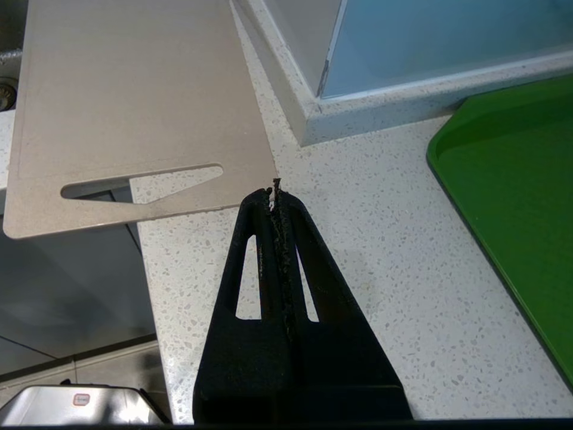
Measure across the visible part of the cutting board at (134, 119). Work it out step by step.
Actual span ≈ 24.5 cm
Edges: (15, 119), (261, 119)
Span in pixels = 261 − 15 = 246 px
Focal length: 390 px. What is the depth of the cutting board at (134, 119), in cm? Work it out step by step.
Distance = focal length × actual span / span in pixels = 390 × 24.5 / 246 = 38.8 cm
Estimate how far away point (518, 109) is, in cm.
36.5
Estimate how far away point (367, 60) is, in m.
0.316
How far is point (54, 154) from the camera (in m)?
0.363
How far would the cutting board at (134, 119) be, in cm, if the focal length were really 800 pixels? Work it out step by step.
Distance = focal length × actual span / span in pixels = 800 × 24.5 / 246 = 79.7 cm
